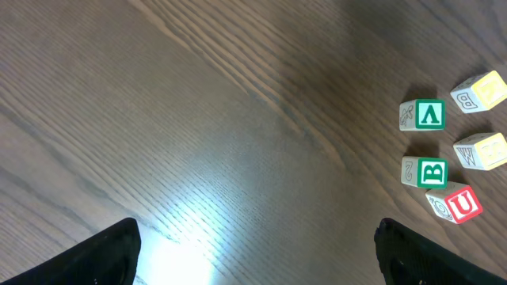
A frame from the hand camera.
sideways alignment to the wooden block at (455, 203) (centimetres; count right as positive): 20.2
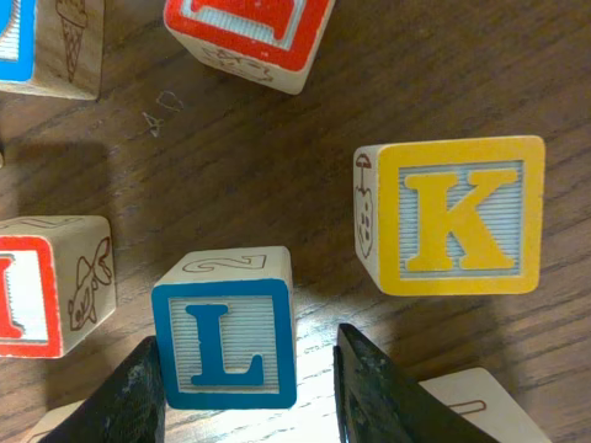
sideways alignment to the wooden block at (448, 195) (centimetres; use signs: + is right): 4.0
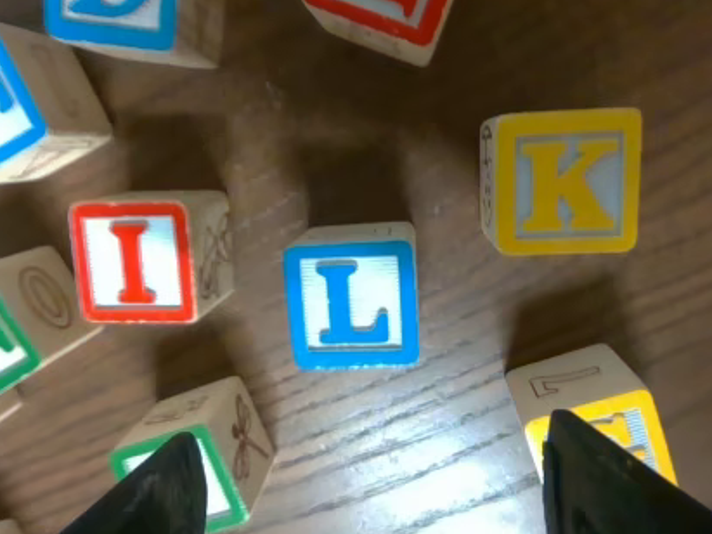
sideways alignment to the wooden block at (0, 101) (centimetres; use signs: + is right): -8.3
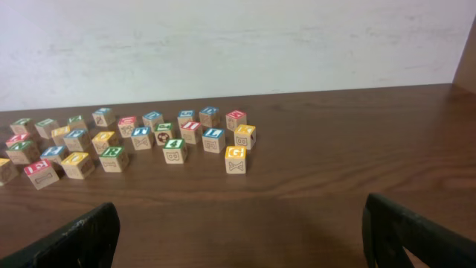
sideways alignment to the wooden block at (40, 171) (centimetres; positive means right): -29.1
